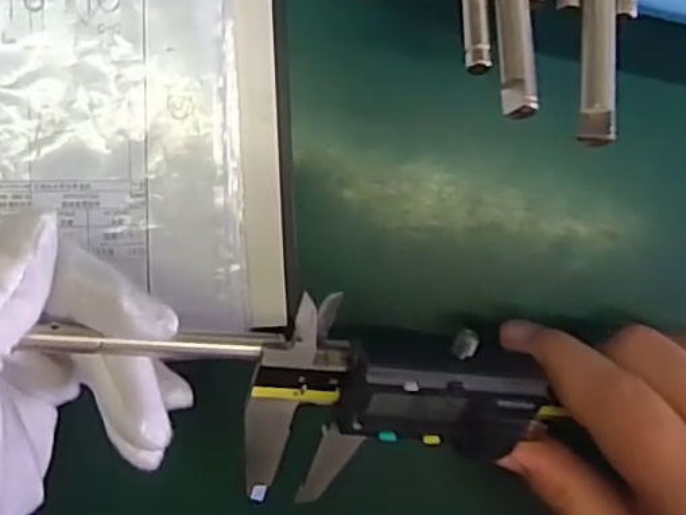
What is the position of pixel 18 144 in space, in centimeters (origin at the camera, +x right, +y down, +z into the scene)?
(-11.2, -3.9, 24.9)

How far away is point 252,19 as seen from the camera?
0.264 meters

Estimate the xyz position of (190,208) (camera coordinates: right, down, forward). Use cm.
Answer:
(-5.4, -1.8, 26.2)

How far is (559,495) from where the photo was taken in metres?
0.249

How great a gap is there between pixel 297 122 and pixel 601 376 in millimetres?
131

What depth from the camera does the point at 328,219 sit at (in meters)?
0.277

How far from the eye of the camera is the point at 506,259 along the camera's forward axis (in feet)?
0.942

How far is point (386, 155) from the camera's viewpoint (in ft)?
0.932

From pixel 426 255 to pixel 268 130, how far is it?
0.073 meters

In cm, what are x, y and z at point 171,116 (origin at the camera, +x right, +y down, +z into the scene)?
(-6.0, -4.9, 25.6)

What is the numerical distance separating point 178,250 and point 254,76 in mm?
67

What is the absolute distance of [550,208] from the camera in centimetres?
29.1

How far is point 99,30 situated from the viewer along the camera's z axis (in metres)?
0.250

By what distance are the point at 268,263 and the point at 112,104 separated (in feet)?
0.256

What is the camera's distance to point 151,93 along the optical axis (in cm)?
25.4

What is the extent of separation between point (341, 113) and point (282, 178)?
0.115 feet

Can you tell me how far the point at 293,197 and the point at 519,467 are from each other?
0.381 ft

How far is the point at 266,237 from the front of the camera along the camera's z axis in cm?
27.3
